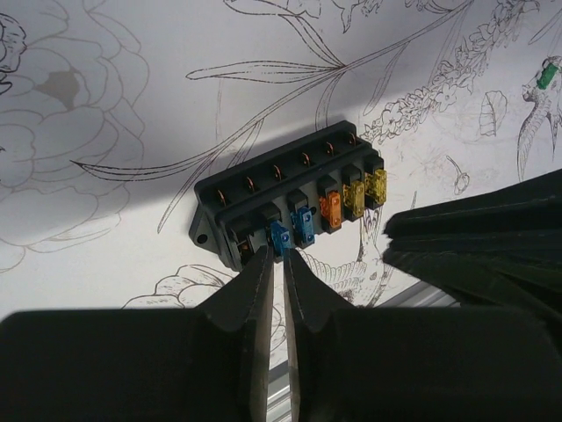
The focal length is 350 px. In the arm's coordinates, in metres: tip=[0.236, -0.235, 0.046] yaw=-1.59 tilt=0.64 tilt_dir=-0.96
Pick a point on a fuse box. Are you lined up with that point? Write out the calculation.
Fuse box: at (293, 193)
Spot straight below the gripper: (256, 242)
Offset right in the picture ≈ 0.023 m
Offset up in the picture ≈ 0.017 m
Picture right, in the arm's axes = (cos(yaw), sin(yaw)) = (cos(-1.59), sin(-1.59)) = (-0.019, -1.000)
Picture up, in the arm's axes = (-sin(yaw), cos(yaw)) = (1.000, -0.019)
Move = offset right · picture right + offset up · picture up = 0.023 · (-0.019, -1.000) + 0.017 · (1.000, -0.019) = (0.017, -0.023) m
Goal = tip + move = (0.236, -0.235) + (0.017, -0.023) = (0.253, -0.258) m
Distance to move = √(0.017² + (-0.023)²) = 0.029 m
Lined up (within 0.02 m)? 0.029 ≥ 0.02, so no
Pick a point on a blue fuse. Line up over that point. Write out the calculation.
Blue fuse: at (301, 219)
Spot straight below the gripper: (256, 242)
Offset right in the picture ≈ 0.022 m
Offset up in the picture ≈ 0.007 m
Picture right, in the arm's axes = (cos(yaw), sin(yaw)) = (cos(-1.59), sin(-1.59)) = (-0.019, -1.000)
Picture up, in the arm's axes = (-sin(yaw), cos(yaw)) = (1.000, -0.019)
Move = offset right · picture right + offset up · picture up = 0.022 · (-0.019, -1.000) + 0.007 · (1.000, -0.019) = (0.007, -0.022) m
Goal = tip + move = (0.236, -0.235) + (0.007, -0.022) = (0.243, -0.257) m
Distance to move = √(0.007² + (-0.022)²) = 0.023 m
Lined up already (within 0.02 m)? 0.023 ≥ 0.02, so no
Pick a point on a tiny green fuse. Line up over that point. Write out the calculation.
Tiny green fuse: at (547, 75)
Spot straight below the gripper: (256, 242)
Offset right in the picture ≈ 0.290 m
Offset up in the picture ≈ 0.049 m
Picture right, in the arm's axes = (cos(yaw), sin(yaw)) = (cos(-1.59), sin(-1.59)) = (-0.019, -1.000)
Picture up, in the arm's axes = (-sin(yaw), cos(yaw)) = (1.000, -0.019)
Move = offset right · picture right + offset up · picture up = 0.290 · (-0.019, -1.000) + 0.049 · (1.000, -0.019) = (0.043, -0.291) m
Goal = tip + move = (0.236, -0.235) + (0.043, -0.291) = (0.279, -0.526) m
Distance to move = √(0.043² + (-0.291)²) = 0.294 m
Lined up already (within 0.02 m)? 0.294 ≥ 0.02, so no
